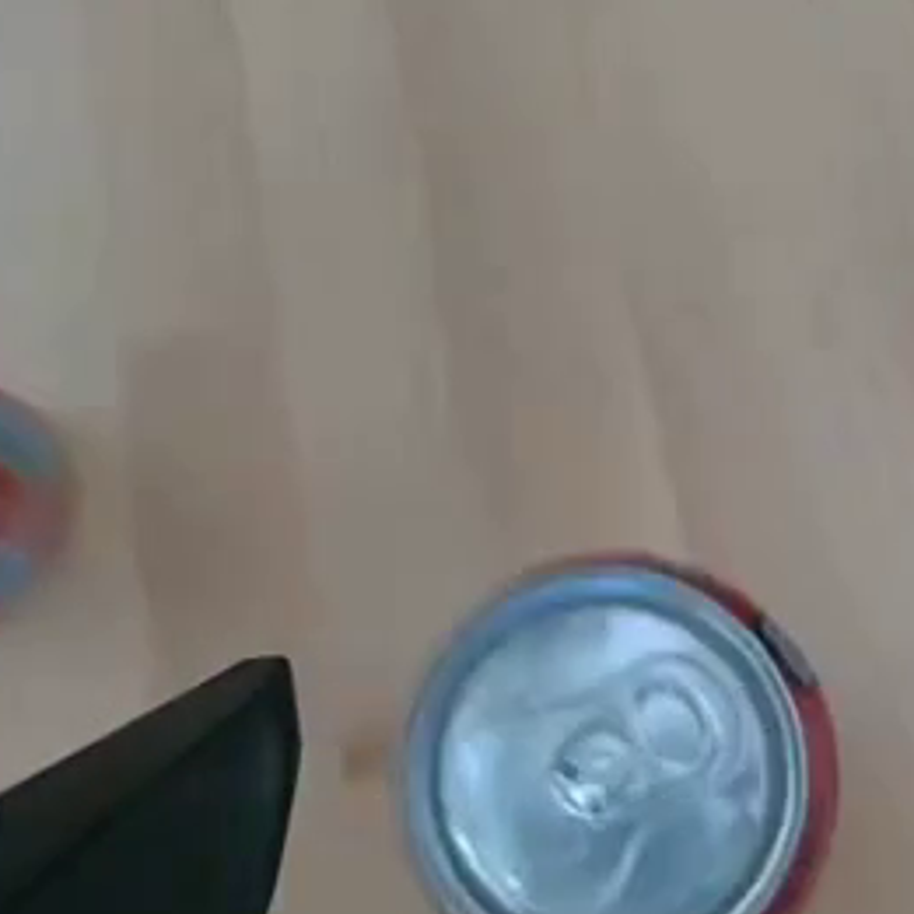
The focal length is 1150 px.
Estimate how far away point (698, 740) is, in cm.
14.9
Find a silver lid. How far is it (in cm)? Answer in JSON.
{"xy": [611, 775], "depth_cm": 15.0}
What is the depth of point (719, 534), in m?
0.281
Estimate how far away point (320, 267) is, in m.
0.314
